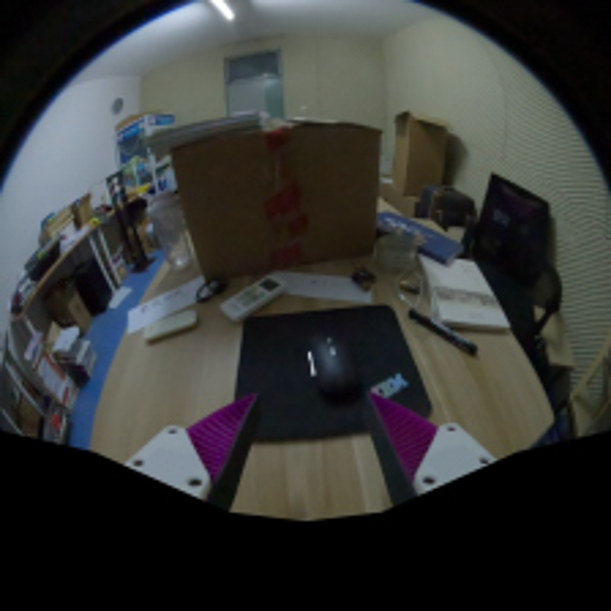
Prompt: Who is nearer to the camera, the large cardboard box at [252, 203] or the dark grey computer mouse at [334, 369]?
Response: dark grey computer mouse

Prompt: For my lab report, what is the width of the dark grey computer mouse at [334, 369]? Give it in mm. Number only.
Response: 48

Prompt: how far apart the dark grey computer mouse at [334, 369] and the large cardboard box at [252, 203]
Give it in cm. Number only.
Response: 33.1

